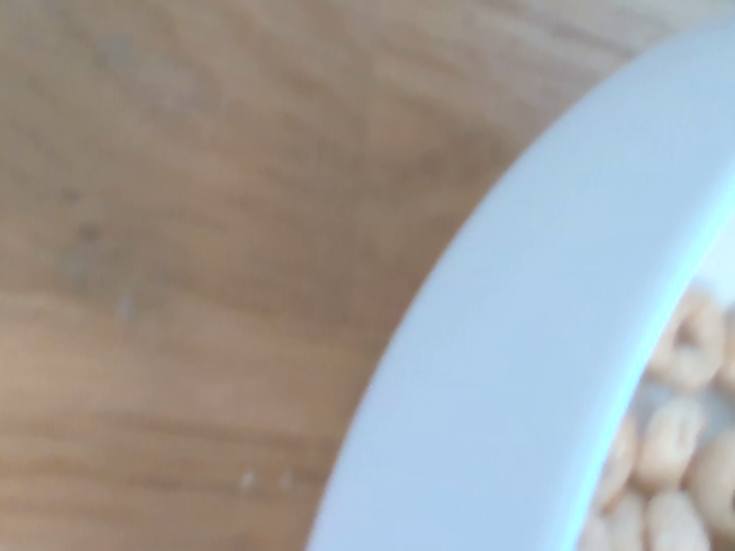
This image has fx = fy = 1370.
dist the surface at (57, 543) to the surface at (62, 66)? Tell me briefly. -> Between the surface at (57, 543) and the surface at (62, 66), the distance is 5.2 centimeters.
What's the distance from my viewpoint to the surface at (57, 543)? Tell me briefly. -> In camera coordinates, the surface at (57, 543) has a depth of 15.0 centimeters.
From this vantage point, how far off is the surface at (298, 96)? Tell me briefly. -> In this image, the depth of the surface at (298, 96) is roughly 15.9 centimeters.
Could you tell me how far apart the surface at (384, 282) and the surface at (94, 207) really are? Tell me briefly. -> As the crow flies, the surface at (384, 282) to the surface at (94, 207) is 3.8 centimeters.
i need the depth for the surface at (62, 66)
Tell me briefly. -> The camera is separated from the surface at (62, 66) by 14.6 centimeters.
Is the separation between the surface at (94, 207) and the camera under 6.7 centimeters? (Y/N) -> N.
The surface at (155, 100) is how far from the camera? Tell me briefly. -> Along the camera's viewing axis, the surface at (155, 100) is 15.1 centimeters out.
